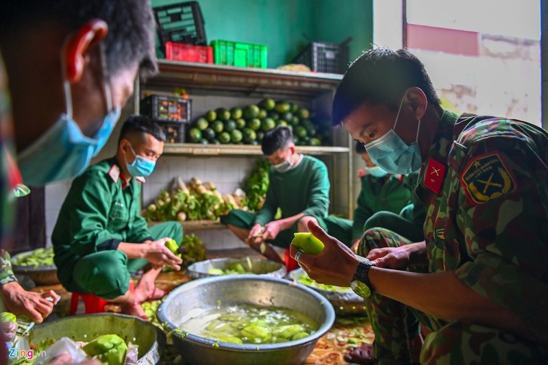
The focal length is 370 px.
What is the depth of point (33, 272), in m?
2.910
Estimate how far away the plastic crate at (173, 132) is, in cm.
405.5
